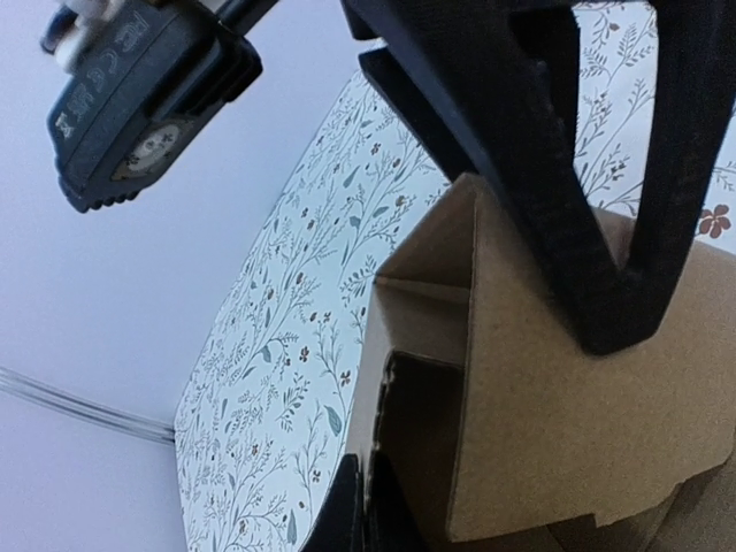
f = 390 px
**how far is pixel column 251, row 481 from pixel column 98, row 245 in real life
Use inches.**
Roughly 17 inches in a straight line.

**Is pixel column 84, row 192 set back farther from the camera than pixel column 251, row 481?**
No

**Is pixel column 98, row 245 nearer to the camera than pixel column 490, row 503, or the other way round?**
Going with pixel column 490, row 503.

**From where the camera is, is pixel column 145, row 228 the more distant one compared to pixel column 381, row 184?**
Yes

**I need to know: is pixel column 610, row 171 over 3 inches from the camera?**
Yes

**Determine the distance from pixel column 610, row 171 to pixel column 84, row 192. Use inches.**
9 inches or so.

